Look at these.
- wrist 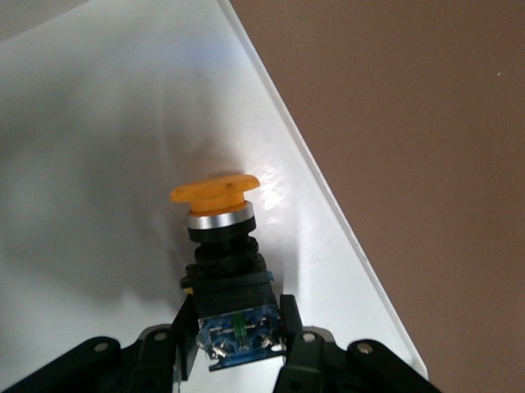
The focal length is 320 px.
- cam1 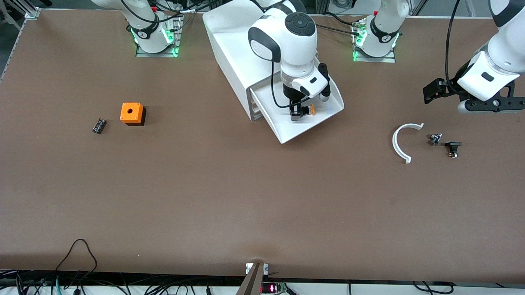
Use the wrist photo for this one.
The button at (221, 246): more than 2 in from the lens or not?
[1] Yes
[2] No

[1]

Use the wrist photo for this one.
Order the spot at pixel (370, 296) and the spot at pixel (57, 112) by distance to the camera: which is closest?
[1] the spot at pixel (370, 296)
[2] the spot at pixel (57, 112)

[2]

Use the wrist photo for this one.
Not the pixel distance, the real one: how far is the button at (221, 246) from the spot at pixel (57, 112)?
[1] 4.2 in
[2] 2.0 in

[1]

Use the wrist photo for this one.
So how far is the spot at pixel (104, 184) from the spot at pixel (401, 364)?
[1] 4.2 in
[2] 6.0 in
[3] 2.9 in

[2]

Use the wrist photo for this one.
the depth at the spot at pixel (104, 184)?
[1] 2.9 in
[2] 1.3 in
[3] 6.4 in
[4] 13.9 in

[3]

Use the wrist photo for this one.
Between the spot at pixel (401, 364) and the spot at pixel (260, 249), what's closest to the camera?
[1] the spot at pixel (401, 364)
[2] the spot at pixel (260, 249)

[1]

